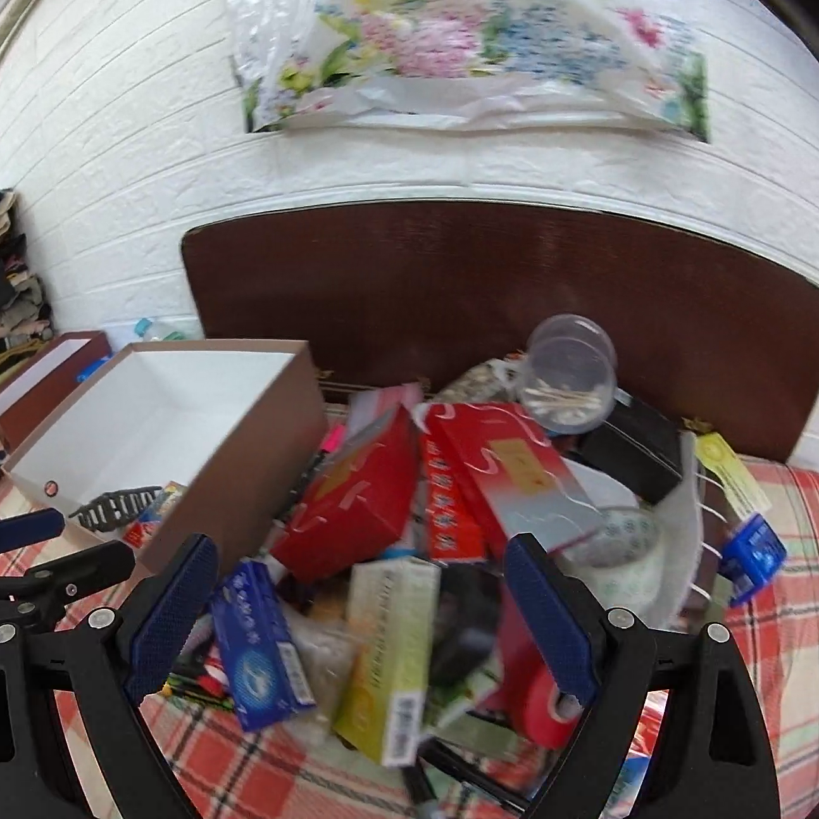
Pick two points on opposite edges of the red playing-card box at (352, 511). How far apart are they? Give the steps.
Actual span ≈ 13.7 cm
Opposite edges: (294, 575), (416, 442)
Apparent span = √((416 − 294)² + (575 − 442)²) = 180 px
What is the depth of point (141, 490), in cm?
37.5
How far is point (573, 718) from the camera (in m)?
0.165
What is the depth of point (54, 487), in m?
0.375
